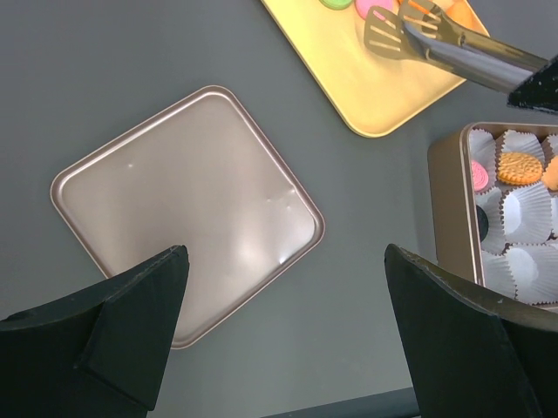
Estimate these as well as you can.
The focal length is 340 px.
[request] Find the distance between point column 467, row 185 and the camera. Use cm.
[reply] 32.3 cm
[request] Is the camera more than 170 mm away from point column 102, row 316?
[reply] no
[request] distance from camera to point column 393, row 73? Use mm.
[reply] 380 mm
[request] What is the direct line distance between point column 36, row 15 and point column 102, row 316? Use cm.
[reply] 35.7 cm
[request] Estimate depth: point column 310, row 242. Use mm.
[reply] 336 mm
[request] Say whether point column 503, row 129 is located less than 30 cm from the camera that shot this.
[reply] no
